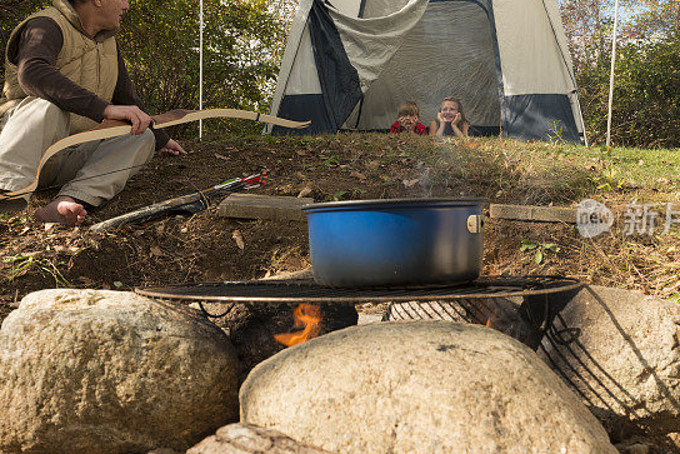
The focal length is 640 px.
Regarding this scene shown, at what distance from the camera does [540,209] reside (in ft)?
11.4

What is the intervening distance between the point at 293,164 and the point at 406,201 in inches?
111

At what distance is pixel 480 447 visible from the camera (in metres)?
1.31

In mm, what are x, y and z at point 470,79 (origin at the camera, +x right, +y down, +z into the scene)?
(1704, -1925, 8312)

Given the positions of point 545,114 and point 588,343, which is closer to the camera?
point 588,343

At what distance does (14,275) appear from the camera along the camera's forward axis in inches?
118

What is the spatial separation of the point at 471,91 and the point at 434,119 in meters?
0.64

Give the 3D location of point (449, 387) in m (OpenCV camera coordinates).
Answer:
(0.24, 0.36, 1.44)

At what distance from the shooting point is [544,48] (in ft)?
23.6

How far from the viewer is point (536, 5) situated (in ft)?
23.5

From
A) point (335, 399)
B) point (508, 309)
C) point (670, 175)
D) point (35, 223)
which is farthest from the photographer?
point (670, 175)

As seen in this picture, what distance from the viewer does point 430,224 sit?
1.83m

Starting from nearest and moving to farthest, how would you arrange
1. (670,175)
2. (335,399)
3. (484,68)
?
(335,399) → (670,175) → (484,68)

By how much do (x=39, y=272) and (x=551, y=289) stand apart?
243 cm

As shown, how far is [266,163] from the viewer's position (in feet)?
15.1

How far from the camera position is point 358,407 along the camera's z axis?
1.45m

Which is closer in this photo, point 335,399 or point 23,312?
point 335,399

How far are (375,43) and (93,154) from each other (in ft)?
14.0

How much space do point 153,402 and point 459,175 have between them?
287 cm

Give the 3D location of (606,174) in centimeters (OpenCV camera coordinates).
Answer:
(183, -36, 436)

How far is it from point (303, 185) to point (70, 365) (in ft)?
7.90

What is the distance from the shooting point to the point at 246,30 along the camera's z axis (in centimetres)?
756

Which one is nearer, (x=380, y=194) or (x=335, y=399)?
(x=335, y=399)
